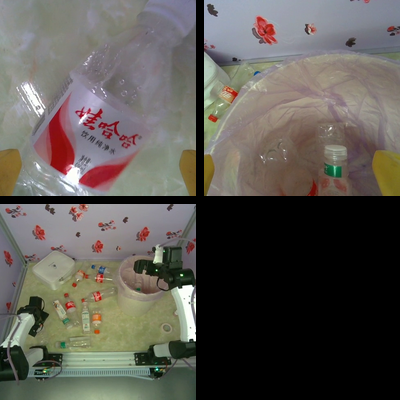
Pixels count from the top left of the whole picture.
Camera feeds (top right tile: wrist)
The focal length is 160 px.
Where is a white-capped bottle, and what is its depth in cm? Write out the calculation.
Pixel: (335, 171)
Opposite edges: (320, 170), (347, 170)
Apparent span = 347 - 320 = 27 px
Real span ≈ 4.5 cm
Depth = focal length * real span / apparent span = 160 * 4.5 / 27 = 26.7 cm
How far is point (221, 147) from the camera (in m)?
0.188
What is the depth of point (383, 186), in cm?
8.4
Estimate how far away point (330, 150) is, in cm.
26.7
